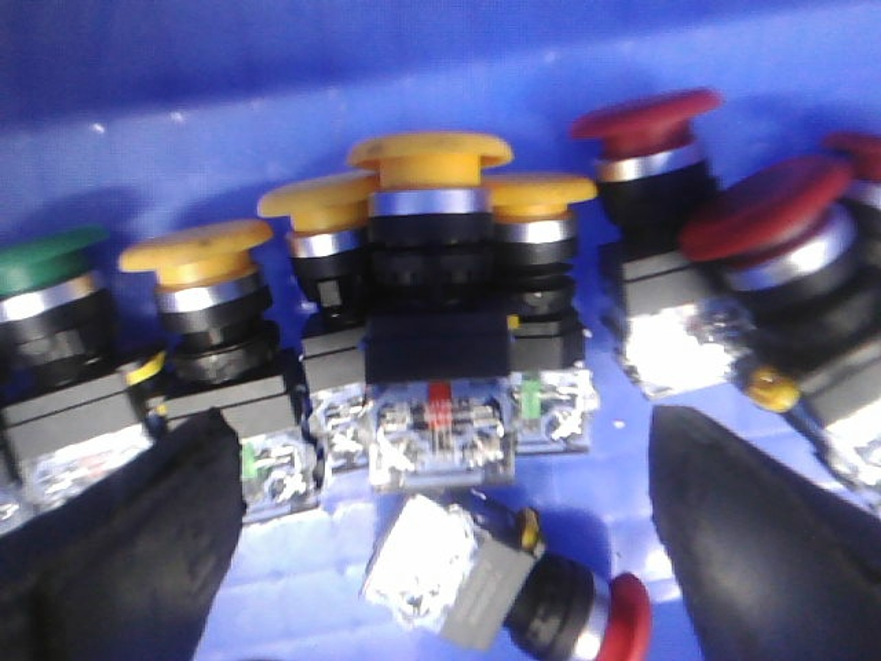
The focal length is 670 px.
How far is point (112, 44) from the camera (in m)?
0.192
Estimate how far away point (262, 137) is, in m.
0.197
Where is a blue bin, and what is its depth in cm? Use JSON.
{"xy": [152, 116], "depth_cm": 19.6}
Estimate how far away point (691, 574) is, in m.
0.096
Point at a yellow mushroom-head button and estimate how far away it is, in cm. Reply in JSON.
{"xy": [438, 159], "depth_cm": 14.7}
